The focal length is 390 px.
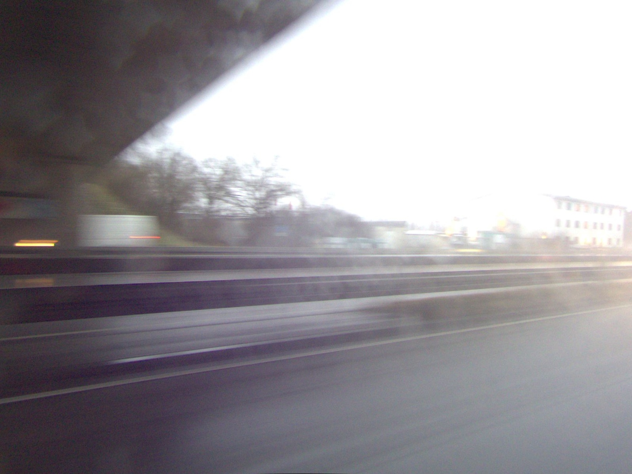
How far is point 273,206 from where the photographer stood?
34829 mm

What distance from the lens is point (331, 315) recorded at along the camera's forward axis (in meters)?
7.75

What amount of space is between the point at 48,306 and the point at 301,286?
352 cm

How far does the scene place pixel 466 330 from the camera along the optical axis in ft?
22.9

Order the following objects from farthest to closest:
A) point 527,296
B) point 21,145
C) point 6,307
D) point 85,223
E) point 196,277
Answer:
point 21,145, point 85,223, point 527,296, point 196,277, point 6,307

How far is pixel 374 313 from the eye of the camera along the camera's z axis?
8107 millimetres

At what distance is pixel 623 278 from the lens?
15.3m

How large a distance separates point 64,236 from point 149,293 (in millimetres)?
13998

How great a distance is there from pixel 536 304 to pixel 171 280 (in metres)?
8.44

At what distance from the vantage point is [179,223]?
37.9 metres

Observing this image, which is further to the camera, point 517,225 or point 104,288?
point 517,225

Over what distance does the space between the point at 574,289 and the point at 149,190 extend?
34130mm

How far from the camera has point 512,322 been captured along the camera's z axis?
25.2ft

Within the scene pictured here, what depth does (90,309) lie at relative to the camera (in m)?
4.82

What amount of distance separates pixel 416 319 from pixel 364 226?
34207 millimetres

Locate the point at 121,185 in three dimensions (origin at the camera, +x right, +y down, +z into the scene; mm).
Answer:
(-18391, -4718, 36399)

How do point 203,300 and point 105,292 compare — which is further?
point 203,300

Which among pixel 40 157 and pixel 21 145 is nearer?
pixel 40 157

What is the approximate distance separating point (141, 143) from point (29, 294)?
16.4m

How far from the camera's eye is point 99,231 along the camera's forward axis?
22.5 metres

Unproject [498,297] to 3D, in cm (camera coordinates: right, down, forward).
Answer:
(455, 146, 983)

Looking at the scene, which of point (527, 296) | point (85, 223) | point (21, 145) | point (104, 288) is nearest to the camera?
point (104, 288)

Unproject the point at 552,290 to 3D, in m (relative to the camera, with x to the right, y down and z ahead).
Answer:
(6.83, 1.49, 11.44)
